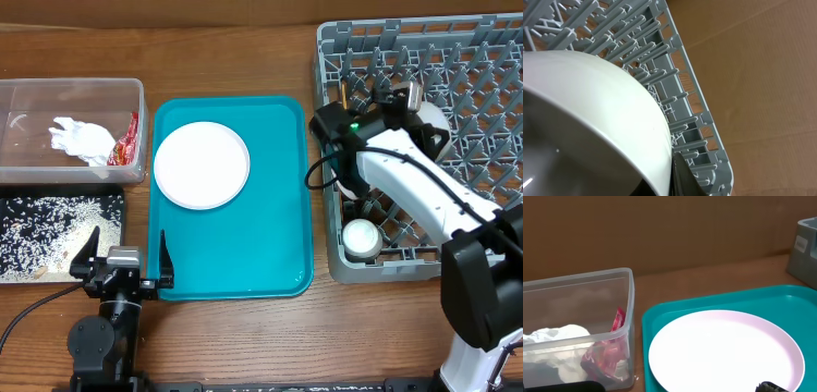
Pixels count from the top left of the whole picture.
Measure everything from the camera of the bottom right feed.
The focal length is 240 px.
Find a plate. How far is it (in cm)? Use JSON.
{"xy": [726, 360], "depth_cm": 31.5}
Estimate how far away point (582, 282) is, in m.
0.41
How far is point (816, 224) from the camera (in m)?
0.48
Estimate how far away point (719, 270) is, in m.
0.57
